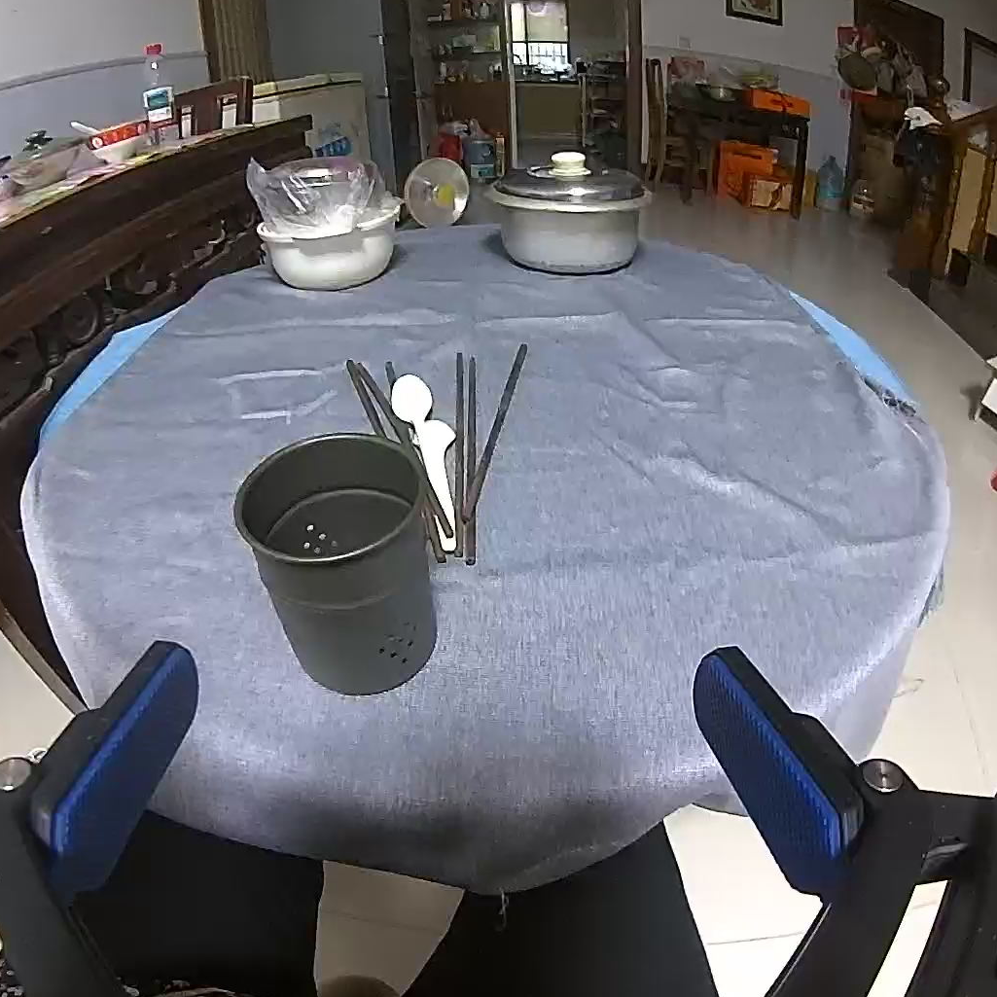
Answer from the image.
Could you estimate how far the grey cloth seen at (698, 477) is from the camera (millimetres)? 390 mm
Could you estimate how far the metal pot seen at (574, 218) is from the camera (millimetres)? 648 mm
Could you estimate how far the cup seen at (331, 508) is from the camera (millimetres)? 273 mm
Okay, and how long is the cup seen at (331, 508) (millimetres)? 124 mm
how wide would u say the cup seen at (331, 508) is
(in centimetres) 6.9 cm
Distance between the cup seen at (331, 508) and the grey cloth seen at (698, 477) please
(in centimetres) 25.8 cm
